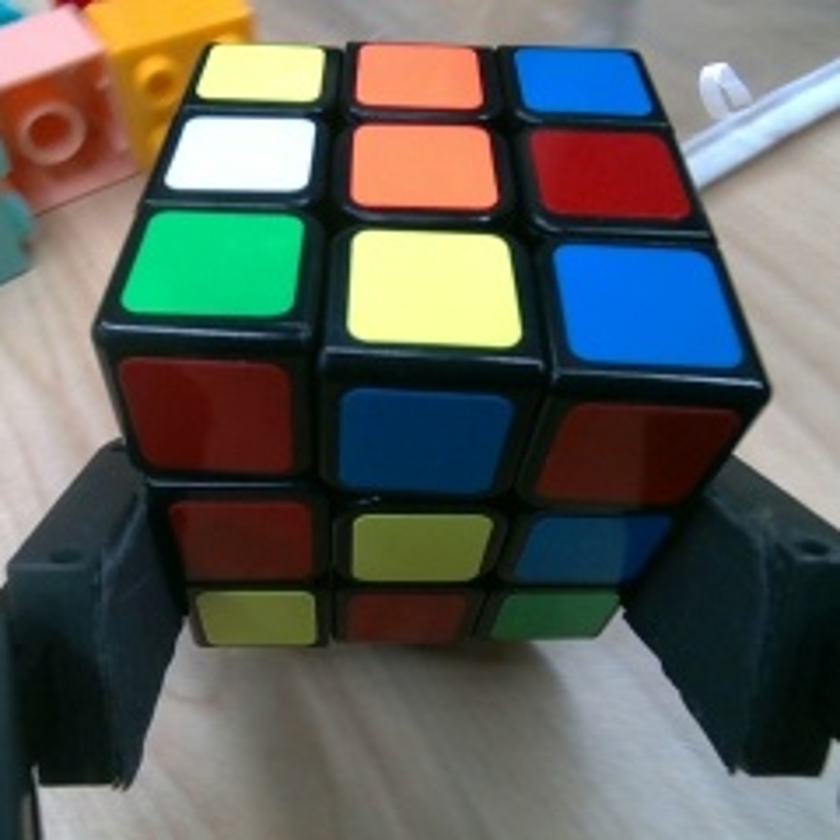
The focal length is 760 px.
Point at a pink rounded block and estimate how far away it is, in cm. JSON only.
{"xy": [26, 78], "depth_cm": 14.9}
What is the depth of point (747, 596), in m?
0.068
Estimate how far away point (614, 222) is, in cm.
6.9
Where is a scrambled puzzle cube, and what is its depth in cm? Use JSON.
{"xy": [495, 411], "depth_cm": 6.2}
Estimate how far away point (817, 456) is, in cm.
13.9
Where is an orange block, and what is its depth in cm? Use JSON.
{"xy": [155, 36], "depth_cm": 15.6}
